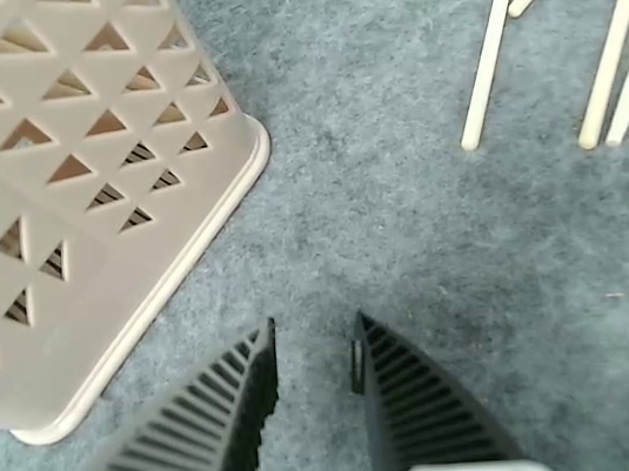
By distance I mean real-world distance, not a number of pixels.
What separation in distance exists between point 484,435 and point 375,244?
90 millimetres

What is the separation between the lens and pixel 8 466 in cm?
17.4

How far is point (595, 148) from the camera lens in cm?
16.1

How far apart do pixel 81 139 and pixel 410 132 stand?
0.338 ft

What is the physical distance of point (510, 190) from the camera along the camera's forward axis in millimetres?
163

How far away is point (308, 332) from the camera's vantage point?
0.163m

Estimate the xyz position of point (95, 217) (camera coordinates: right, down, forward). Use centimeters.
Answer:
(-5.9, -0.5, 14.6)

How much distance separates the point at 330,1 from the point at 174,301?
0.436 ft

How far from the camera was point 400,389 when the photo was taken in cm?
9.8

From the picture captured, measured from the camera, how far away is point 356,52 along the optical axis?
20.2 centimetres

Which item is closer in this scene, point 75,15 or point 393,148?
point 75,15

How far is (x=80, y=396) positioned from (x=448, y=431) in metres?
0.128

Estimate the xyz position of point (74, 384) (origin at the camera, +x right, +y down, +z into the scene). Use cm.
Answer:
(-7.4, 4.6, 16.6)

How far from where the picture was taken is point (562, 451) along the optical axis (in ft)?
0.434

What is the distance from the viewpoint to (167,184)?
163 millimetres

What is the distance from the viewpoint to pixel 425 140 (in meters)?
0.179

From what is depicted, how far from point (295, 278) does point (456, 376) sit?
58 mm

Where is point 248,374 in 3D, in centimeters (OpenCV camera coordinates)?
(-1.3, 2.8, 10.5)

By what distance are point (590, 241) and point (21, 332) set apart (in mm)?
158

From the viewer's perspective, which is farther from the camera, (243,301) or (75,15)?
(243,301)
